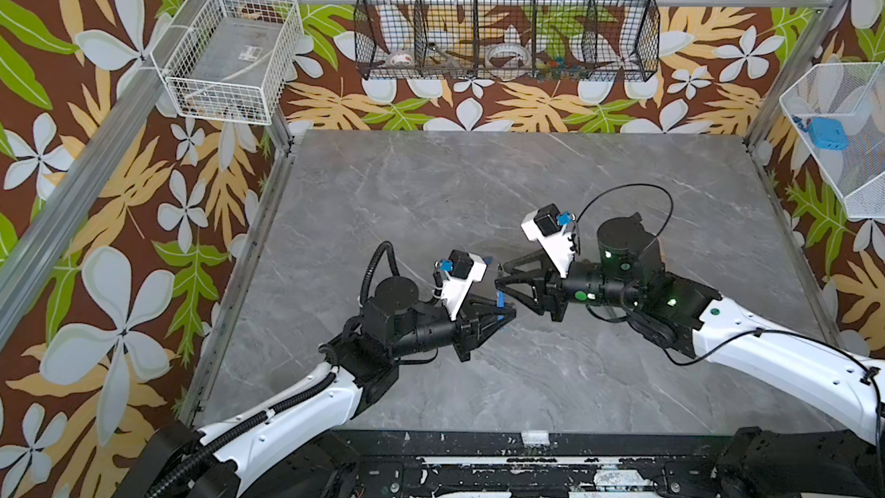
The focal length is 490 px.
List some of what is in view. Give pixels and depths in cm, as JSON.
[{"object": "black base rail", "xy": [399, 473], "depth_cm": 76.6}, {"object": "black wire basket", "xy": [443, 26], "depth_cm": 101.7}, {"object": "blue object in basket", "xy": [826, 131], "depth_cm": 87.5}]
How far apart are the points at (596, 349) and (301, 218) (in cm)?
68.7
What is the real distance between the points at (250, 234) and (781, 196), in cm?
123.8
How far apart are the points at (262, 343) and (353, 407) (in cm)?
40.5
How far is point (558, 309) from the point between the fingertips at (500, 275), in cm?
11.0
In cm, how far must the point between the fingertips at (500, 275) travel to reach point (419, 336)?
14.1
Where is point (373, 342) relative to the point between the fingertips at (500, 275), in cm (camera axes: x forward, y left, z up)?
-7.0, 16.8, -7.5
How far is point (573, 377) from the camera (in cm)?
86.6
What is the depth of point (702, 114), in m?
1.214
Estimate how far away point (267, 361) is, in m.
0.882
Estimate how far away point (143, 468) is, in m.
0.428
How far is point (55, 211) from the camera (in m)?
0.588
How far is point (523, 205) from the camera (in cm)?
111.2
